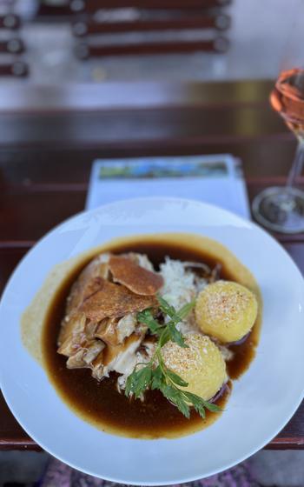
**To grasp the potato dumpling at [197, 364], what opening width is needed (mm)?**
61

**To grasp the green parsley sprig, what opening width is needed (mm)?**
57

**What depth does the camera see the potato dumpling at [197, 364] at (mm)?**
569

**How far is the green parsley sprig at [158, 366] to the potato dumpling at [197, 364] (mm)?**
34

**Longest side of the green parsley sprig — how long (mm)?**
107

